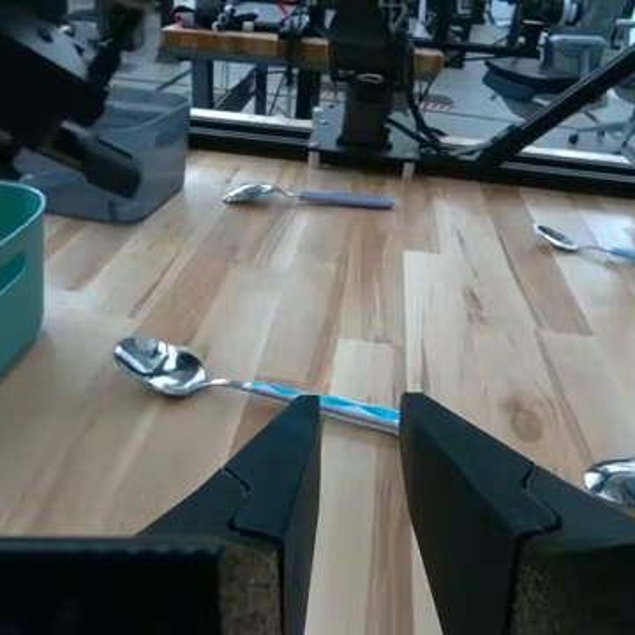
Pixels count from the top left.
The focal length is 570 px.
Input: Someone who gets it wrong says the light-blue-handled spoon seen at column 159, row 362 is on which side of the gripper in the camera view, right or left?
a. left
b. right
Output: b. right
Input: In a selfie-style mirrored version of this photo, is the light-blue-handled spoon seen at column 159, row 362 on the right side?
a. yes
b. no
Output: a. yes
